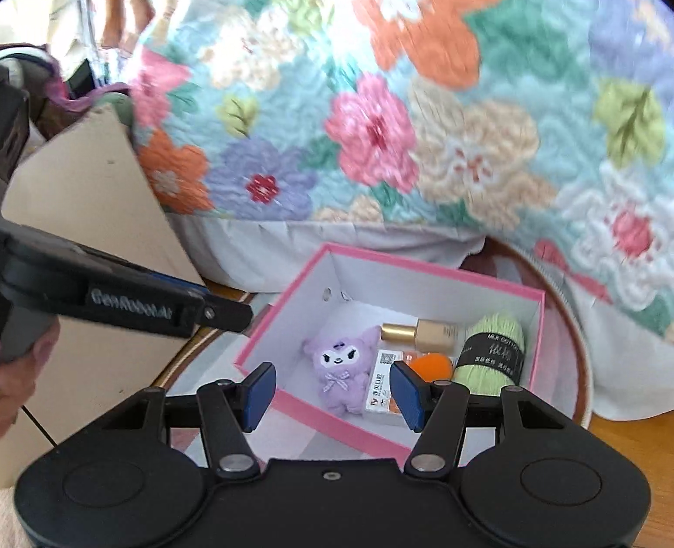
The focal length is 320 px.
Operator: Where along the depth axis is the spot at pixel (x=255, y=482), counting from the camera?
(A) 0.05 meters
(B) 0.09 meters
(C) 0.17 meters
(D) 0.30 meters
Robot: (A)
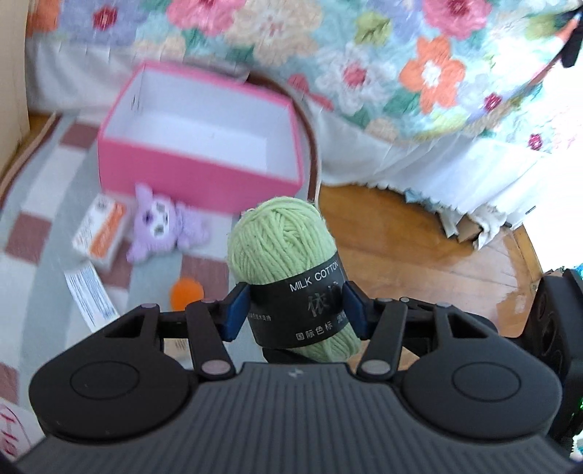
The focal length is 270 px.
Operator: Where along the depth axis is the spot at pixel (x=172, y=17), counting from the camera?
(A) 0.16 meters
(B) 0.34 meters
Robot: (B)
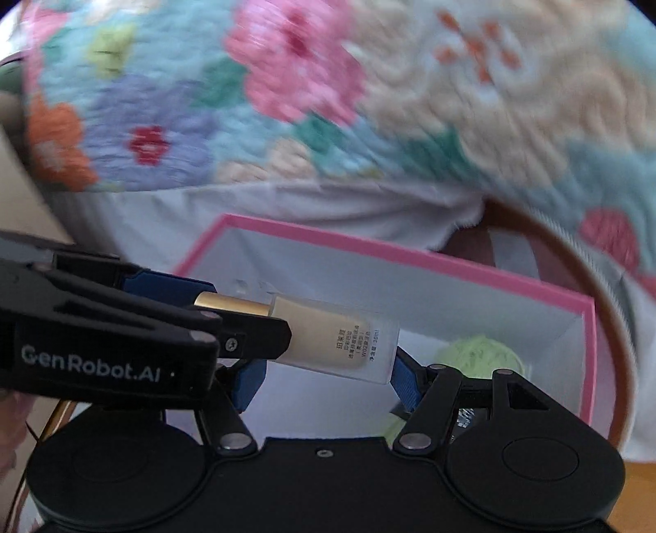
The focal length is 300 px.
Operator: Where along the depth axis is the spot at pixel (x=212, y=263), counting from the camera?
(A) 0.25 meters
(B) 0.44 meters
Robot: (A)
